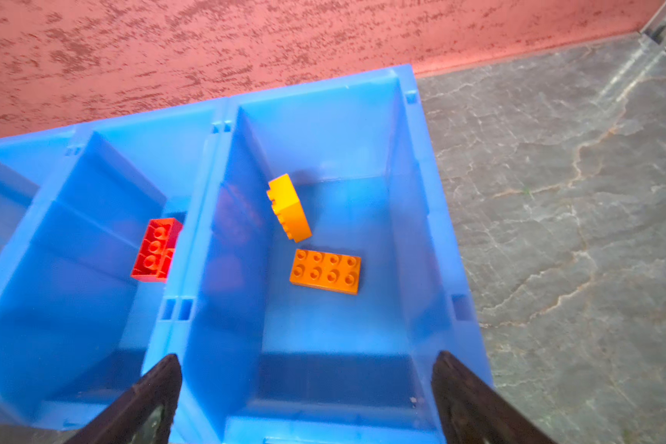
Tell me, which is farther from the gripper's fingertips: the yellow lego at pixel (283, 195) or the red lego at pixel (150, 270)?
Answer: The red lego.
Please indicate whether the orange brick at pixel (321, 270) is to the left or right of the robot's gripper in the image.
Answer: Right.
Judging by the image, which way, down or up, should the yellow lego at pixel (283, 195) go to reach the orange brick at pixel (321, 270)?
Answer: Down.
